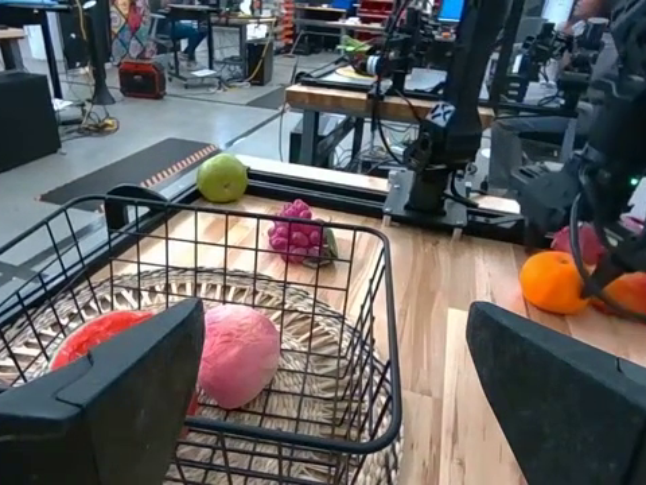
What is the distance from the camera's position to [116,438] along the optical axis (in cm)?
6.4

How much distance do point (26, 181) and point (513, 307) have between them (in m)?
3.12

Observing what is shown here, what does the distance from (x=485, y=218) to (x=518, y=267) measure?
0.10 metres

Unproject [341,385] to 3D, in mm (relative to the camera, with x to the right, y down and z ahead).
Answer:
(16, 127, 385)

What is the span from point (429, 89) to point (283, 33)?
431.8 cm

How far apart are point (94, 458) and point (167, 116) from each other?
177.00 inches

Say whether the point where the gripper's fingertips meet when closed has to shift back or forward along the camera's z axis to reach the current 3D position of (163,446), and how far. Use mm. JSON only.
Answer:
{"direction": "back", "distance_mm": 29}

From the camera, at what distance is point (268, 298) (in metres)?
0.49

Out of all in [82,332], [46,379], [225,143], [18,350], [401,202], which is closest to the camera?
[46,379]

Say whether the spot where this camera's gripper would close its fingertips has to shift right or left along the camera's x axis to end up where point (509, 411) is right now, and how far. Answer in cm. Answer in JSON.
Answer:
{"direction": "right", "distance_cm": 3.2}

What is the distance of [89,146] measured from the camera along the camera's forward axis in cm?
332.6

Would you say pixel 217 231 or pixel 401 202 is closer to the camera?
pixel 217 231

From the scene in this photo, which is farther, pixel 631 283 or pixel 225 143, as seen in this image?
pixel 225 143

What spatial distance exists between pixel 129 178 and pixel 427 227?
264.4cm

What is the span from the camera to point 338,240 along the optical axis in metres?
0.63

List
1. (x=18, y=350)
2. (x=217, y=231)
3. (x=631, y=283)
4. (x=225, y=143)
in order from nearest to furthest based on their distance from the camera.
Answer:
(x=18, y=350) → (x=631, y=283) → (x=217, y=231) → (x=225, y=143)

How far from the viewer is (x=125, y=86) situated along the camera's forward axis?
462.6 cm

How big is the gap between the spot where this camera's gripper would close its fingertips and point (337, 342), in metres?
0.33

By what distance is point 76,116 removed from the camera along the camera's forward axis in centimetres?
363.2

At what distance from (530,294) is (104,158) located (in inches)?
129.40

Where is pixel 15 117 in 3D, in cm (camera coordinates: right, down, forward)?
(-207.2, -83.9, 283.2)

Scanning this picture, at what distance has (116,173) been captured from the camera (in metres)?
2.91

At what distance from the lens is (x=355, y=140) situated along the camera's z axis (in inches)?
101.89

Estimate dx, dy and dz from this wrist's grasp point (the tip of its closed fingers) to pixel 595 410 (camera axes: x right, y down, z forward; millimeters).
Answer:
(36, 6, -42)

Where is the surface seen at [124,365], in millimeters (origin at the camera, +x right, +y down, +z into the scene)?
(-32, 20, 69)

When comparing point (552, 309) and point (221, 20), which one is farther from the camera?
point (221, 20)

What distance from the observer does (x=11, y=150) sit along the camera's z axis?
2852 millimetres
